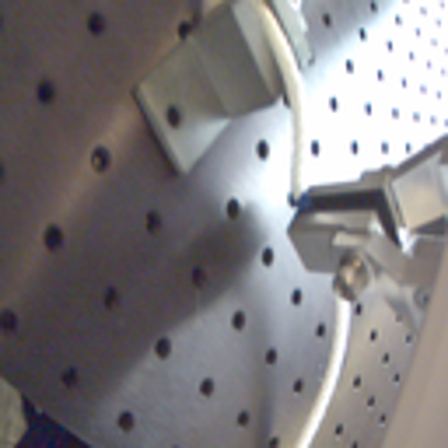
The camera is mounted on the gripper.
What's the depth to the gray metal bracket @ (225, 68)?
Looks like 12 cm.

